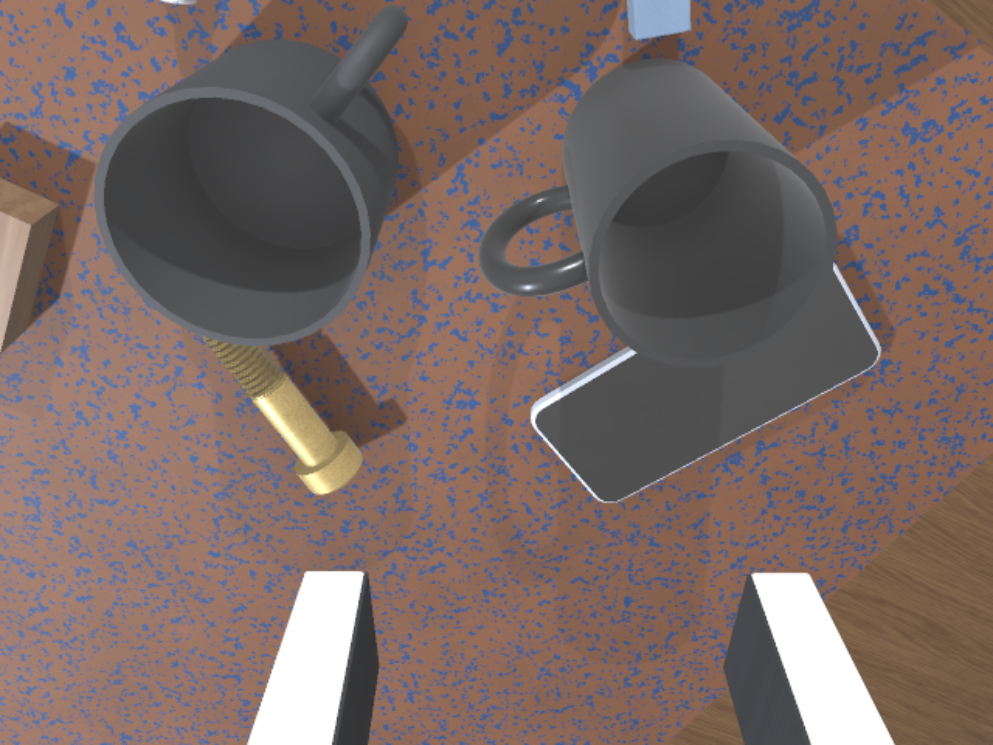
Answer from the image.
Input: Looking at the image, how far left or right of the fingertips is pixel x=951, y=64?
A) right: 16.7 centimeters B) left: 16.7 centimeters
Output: A) right: 16.7 centimeters
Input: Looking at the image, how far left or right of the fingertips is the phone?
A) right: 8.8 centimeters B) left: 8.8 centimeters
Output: A) right: 8.8 centimeters
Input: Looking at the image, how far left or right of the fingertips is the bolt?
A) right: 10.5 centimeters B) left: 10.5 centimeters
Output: B) left: 10.5 centimeters
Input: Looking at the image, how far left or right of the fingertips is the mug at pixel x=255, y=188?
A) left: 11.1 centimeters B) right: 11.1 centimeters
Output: A) left: 11.1 centimeters
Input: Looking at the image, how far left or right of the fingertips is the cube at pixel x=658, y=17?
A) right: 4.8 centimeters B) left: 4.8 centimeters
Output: A) right: 4.8 centimeters
